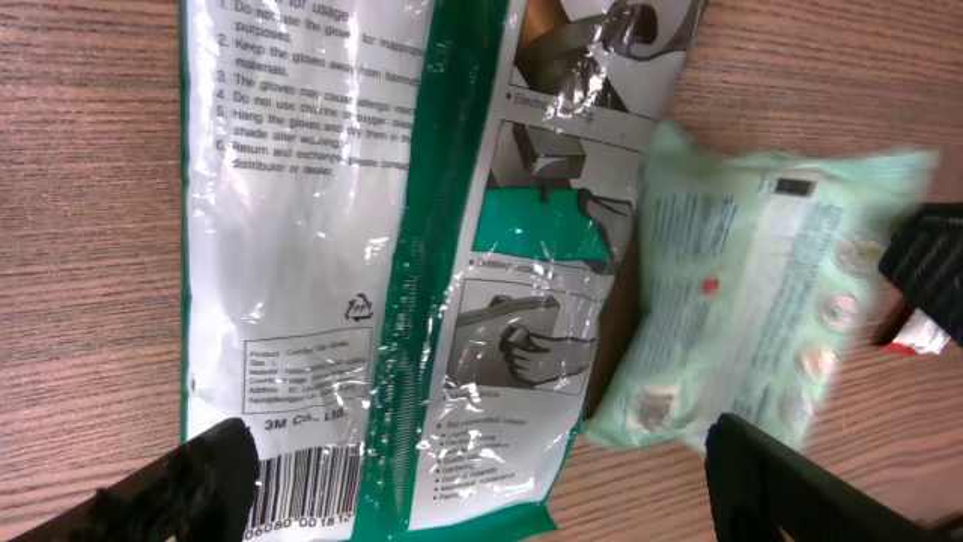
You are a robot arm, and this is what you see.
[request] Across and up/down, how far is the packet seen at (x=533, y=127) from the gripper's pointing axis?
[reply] right by 1.5 centimetres, then up by 4.9 centimetres
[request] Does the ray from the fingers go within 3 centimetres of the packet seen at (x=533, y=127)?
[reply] no
